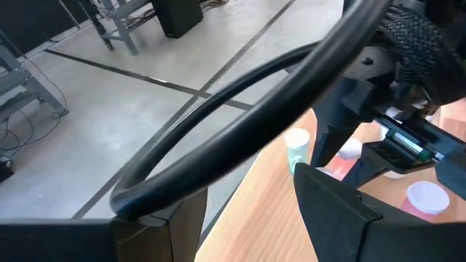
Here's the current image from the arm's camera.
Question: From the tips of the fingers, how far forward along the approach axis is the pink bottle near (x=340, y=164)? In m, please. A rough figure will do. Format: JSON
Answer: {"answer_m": 0.16}

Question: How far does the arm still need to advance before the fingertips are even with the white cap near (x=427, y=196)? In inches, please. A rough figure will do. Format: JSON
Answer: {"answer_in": 3}

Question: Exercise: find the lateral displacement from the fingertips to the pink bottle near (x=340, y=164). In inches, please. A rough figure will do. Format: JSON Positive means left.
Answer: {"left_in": -5}

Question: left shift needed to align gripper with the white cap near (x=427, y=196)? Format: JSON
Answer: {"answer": false}

